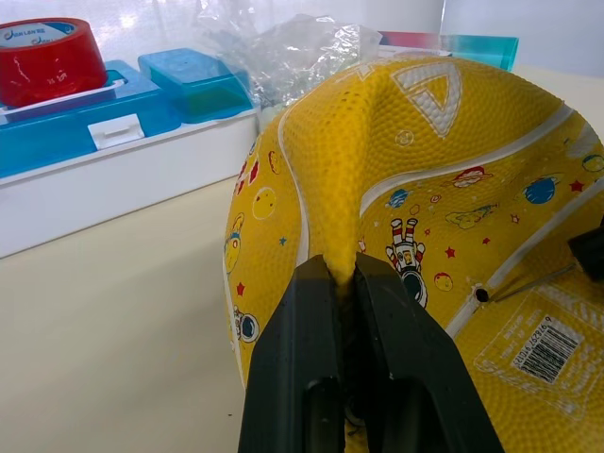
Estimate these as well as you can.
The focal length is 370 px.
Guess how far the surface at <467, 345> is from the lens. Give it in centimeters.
Looks like 13.8 centimeters.
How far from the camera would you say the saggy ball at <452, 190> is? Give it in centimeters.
Around 13.8 centimeters.
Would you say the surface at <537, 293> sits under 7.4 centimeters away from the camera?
Nope
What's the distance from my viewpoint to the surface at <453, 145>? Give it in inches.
The surface at <453, 145> sits about 4.8 inches away.
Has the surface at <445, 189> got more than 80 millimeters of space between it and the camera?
Yep
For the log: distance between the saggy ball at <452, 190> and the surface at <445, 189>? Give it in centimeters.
Around 0.4 centimeters, point to point.
